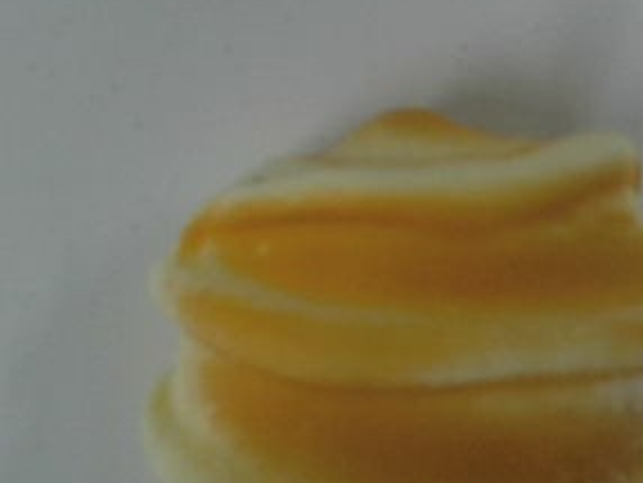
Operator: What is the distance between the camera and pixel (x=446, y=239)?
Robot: around 115 millimeters
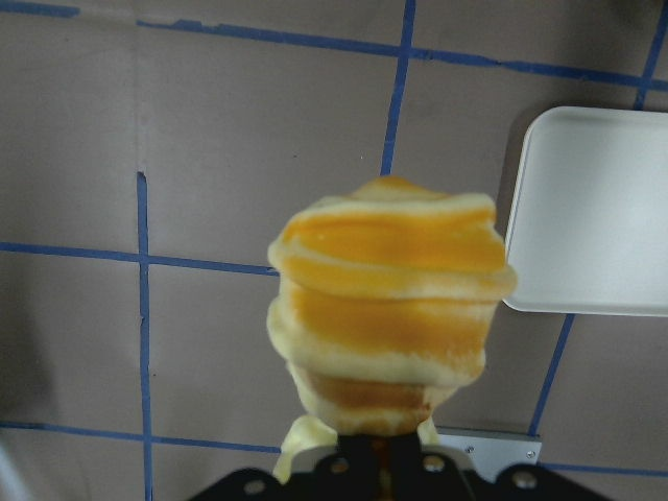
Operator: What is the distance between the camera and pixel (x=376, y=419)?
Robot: around 122 millimeters
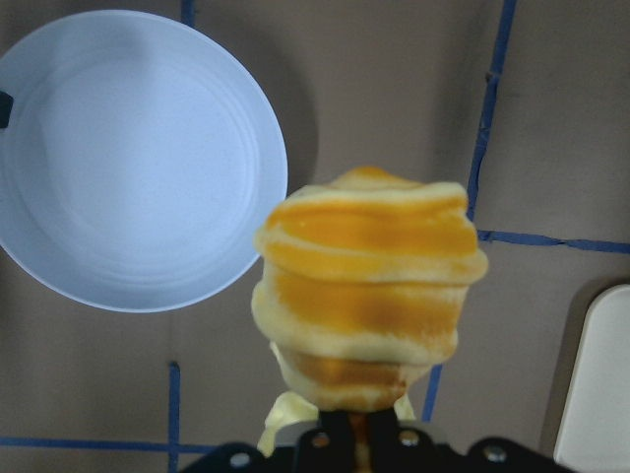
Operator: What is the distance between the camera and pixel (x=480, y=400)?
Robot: around 458 millimeters
